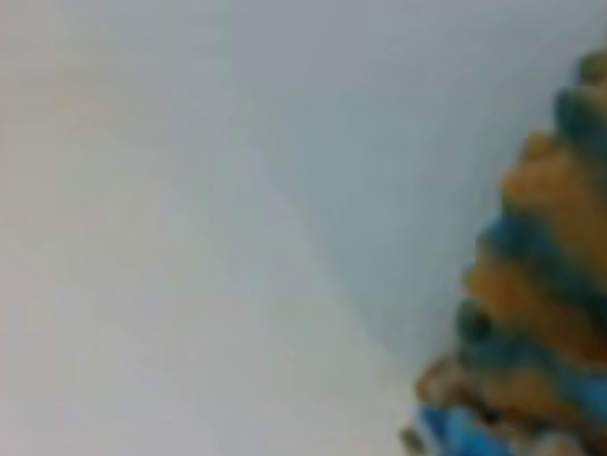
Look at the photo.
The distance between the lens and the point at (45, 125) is 15 cm.
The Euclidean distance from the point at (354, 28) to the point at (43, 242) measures 5 cm.
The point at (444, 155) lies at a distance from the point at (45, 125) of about 6 cm.
